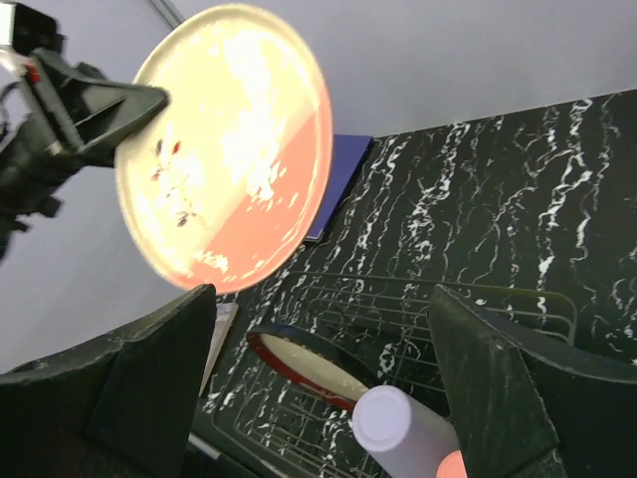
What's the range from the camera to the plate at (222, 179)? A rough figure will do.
Maybe 28 cm.

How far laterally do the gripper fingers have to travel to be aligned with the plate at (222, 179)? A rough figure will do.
Probably 7 cm to the left.

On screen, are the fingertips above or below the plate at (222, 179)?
In the frame, the fingertips are below the plate at (222, 179).

